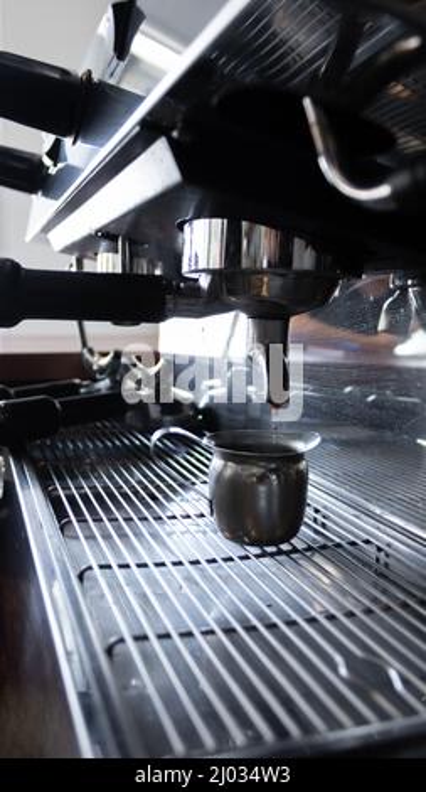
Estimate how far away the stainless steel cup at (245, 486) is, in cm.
43.6
